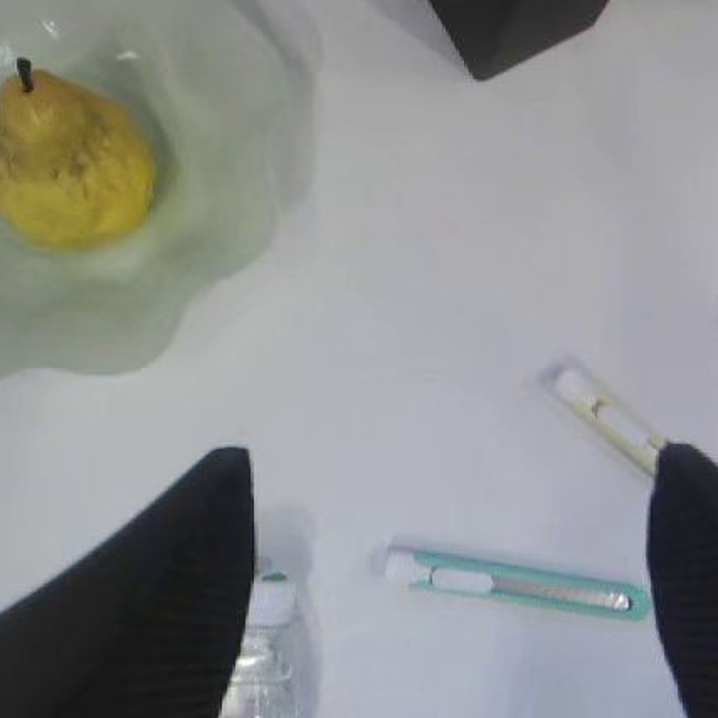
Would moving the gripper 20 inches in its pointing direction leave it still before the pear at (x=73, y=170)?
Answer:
No.
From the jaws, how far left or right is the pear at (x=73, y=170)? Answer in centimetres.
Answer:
left by 15
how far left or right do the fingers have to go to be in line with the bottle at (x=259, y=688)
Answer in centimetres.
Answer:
left by 9
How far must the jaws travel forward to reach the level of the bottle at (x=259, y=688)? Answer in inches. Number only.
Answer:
7
